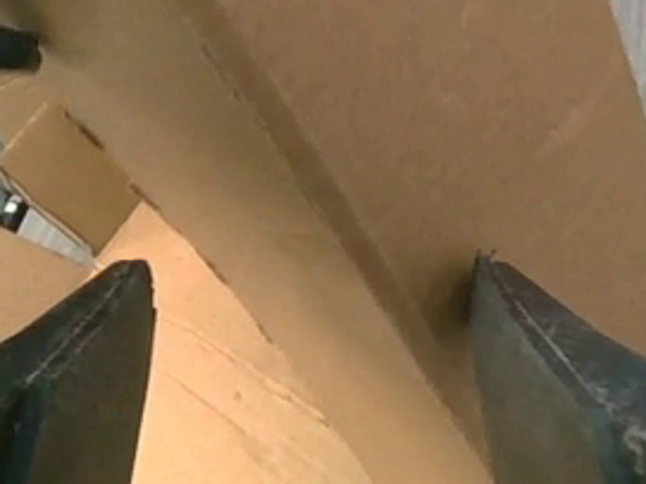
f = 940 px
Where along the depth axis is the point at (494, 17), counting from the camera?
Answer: Looks like 13.4 cm.
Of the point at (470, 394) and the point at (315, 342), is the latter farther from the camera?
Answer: yes
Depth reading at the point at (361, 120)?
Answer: The point at (361, 120) sits about 12.2 cm away.
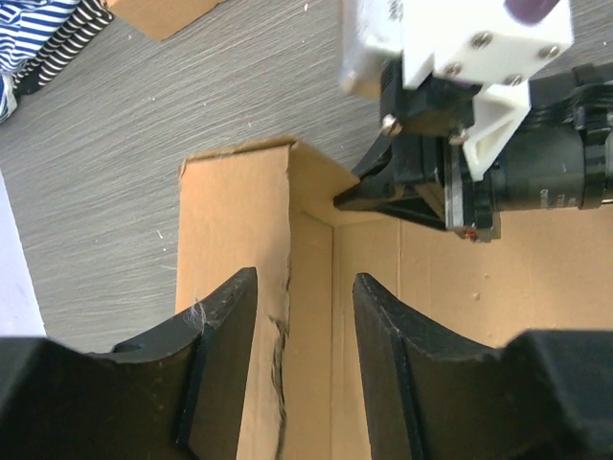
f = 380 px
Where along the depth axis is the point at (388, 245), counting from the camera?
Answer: Looks like 30.9 cm.
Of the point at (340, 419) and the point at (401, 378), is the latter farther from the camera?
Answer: no
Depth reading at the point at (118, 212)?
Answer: The point at (118, 212) sits about 43.5 cm away.
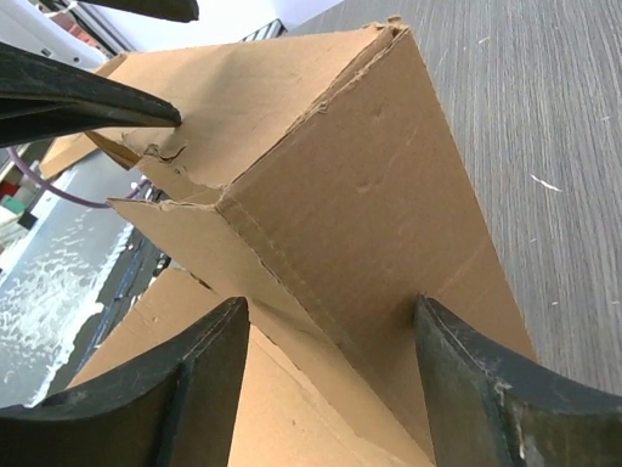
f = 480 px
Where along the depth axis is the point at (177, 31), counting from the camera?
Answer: Looks like 84.1 cm.
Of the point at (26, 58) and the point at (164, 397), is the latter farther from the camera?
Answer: no
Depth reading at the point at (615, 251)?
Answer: The point at (615, 251) sits about 23.2 cm away.
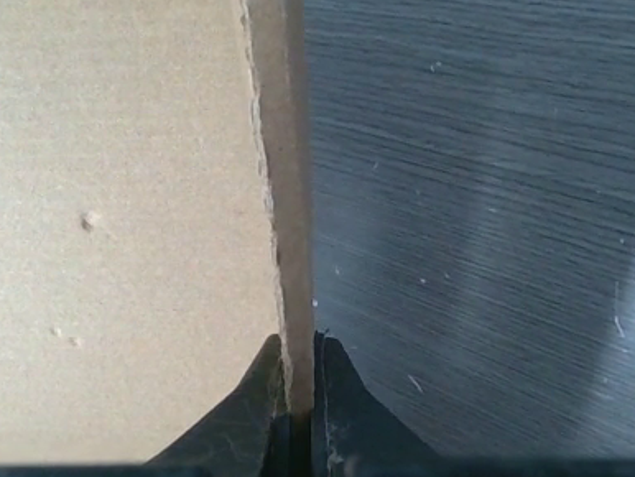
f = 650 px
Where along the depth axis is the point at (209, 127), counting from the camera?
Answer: Looks like 14.1 cm.
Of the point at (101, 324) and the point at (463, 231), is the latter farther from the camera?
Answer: yes
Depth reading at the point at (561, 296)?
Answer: The point at (561, 296) sits about 23.4 cm away.
